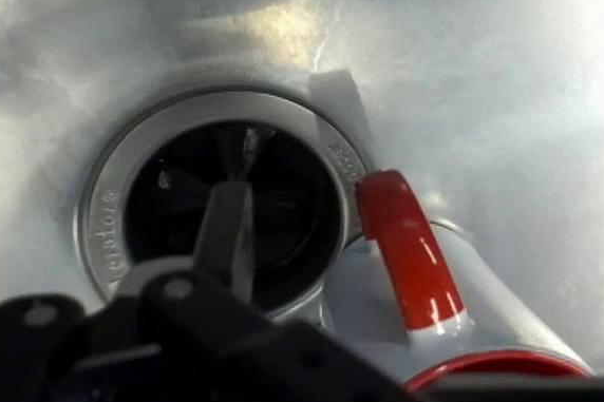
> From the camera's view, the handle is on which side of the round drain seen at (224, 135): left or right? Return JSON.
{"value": "right"}
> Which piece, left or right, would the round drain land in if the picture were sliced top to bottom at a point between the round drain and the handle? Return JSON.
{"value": "left"}
